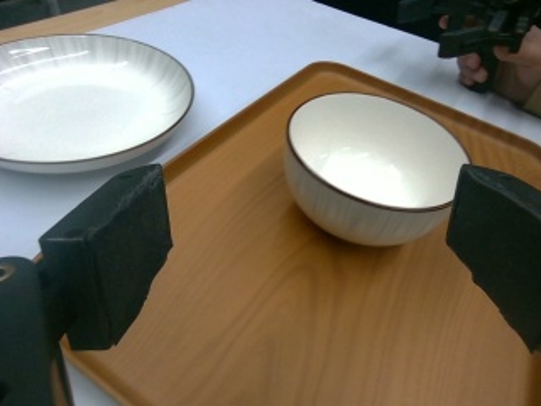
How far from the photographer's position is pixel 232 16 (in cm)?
51.1

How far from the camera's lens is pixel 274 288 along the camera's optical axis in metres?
0.215

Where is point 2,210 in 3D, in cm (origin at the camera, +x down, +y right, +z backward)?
(0.5, -16.8, -23.3)

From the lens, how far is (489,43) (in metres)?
0.345

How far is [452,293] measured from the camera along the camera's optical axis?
0.744ft

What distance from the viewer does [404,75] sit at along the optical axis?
0.447 meters

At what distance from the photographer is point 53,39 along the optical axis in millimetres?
325

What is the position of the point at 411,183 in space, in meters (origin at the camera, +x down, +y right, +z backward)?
(-0.014, 0.100, -0.256)

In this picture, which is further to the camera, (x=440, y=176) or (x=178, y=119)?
(x=178, y=119)

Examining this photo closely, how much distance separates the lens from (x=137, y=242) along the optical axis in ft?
0.273

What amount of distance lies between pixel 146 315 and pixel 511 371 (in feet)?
0.658

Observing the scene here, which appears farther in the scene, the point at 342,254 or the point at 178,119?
the point at 178,119

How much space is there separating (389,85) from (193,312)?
1.047 feet

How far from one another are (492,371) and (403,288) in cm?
6.3

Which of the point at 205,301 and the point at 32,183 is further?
the point at 32,183

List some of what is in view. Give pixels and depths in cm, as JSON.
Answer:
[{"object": "bowl", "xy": [374, 166], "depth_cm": 27.0}]

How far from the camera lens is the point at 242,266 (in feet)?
0.734

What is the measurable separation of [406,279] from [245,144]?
0.538 feet
